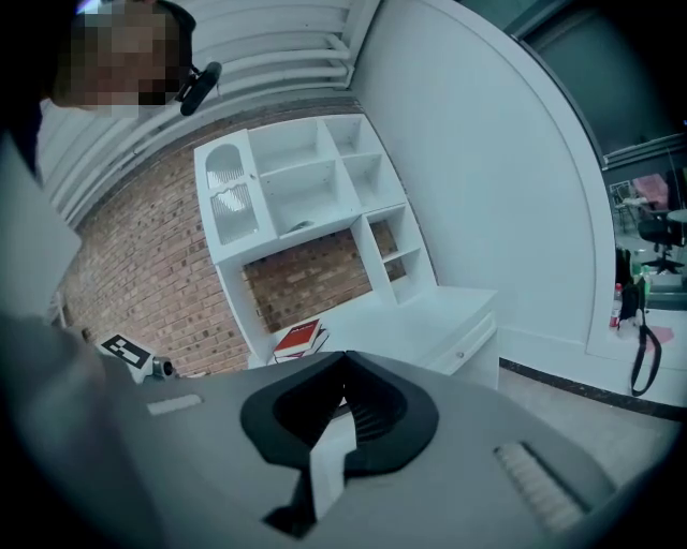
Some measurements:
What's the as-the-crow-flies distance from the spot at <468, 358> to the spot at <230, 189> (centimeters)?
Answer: It's about 117.1cm.
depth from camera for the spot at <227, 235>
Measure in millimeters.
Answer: The depth is 583mm.
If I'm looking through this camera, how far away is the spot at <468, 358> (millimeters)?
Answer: Roughly 456mm from the viewpoint.
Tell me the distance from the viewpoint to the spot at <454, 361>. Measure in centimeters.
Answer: About 44.3cm from the camera.
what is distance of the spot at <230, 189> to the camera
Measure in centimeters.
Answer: I'd estimate 58.0cm.
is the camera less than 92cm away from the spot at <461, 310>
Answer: Yes.
